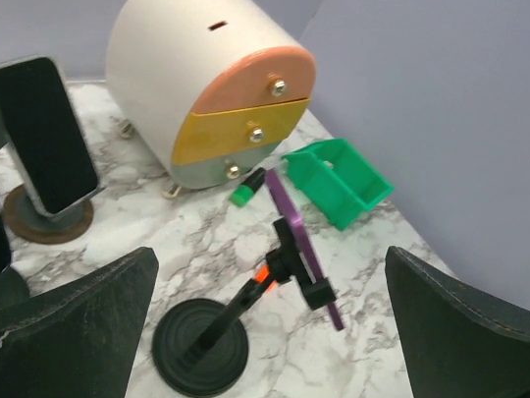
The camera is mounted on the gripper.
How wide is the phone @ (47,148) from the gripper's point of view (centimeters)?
7

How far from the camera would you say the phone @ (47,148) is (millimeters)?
375

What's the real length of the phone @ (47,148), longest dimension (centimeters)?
15

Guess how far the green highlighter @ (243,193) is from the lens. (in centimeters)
61

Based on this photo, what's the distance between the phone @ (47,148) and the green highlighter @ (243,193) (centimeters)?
29

